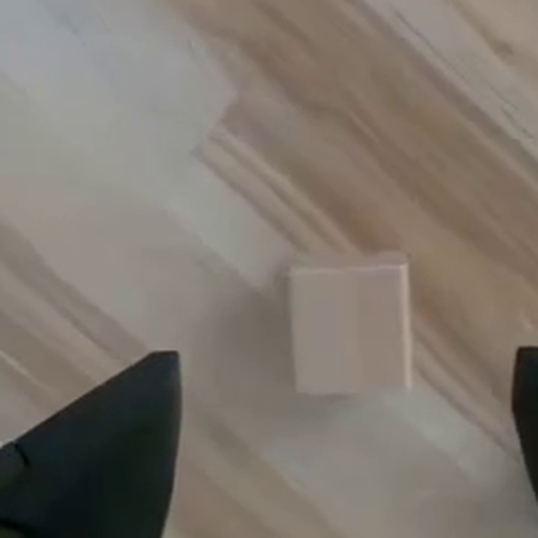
Please work out how wide the plain tan cube located at (349, 289) is. Round it.
Close to 0.03 m.
Give me the depth of the plain tan cube located at (349, 289). Round it.
Depth: 0.17 m.
